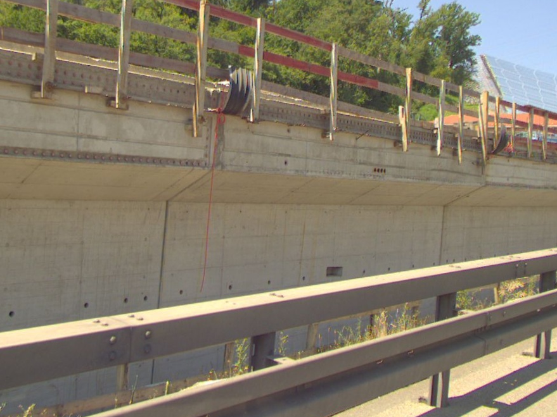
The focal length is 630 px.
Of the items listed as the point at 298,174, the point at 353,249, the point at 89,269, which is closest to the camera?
the point at 89,269

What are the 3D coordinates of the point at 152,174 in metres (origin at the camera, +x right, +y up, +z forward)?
(-1.83, 0.47, 8.97)

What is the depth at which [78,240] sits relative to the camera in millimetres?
8944

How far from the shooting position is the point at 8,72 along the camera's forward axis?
6.87 metres

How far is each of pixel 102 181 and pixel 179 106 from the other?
4.97 feet

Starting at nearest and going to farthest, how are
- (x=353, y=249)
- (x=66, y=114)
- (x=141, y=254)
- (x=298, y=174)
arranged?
(x=66, y=114) → (x=141, y=254) → (x=298, y=174) → (x=353, y=249)

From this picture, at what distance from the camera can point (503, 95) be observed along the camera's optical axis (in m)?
17.7

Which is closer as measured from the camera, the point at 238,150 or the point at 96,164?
the point at 96,164

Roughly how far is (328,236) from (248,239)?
102 inches

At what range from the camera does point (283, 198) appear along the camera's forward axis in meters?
12.4

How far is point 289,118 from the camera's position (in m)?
10.9

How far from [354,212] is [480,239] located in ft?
22.4

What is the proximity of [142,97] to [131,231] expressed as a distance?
7.49 feet

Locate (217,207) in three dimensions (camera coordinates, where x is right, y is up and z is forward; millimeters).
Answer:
(-1092, 14, 11149)

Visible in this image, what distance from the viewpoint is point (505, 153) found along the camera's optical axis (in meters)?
18.3

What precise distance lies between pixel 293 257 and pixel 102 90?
6.19 metres

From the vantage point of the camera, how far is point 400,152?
13895 mm

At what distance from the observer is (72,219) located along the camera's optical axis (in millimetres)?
8831

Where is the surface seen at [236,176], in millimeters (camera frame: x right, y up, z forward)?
(-689, 508, 10257)

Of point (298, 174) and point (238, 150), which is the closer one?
point (238, 150)

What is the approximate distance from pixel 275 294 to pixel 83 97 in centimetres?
616

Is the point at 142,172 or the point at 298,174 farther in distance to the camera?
the point at 298,174

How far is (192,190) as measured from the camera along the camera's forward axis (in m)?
10.2
